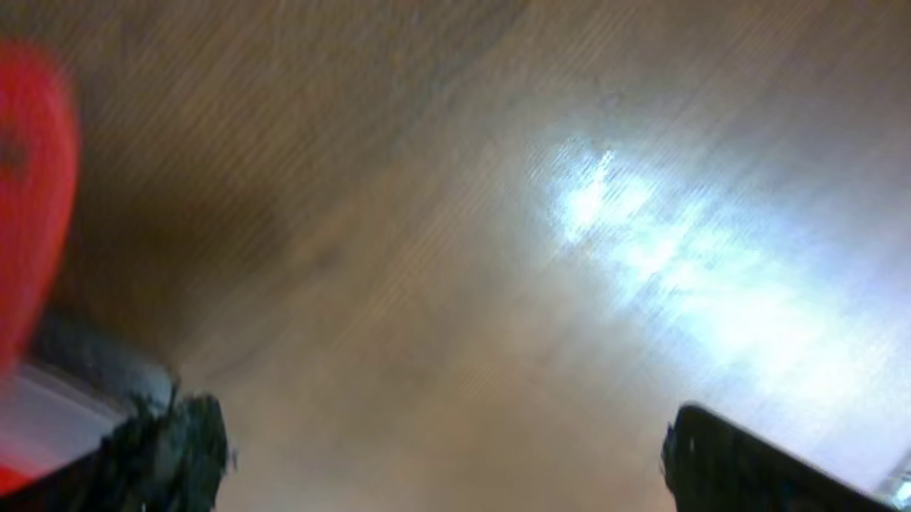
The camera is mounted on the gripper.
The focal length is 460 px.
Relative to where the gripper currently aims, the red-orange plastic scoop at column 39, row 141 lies 12cm to the left and 5cm up.
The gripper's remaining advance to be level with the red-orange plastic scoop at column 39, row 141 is 7cm.
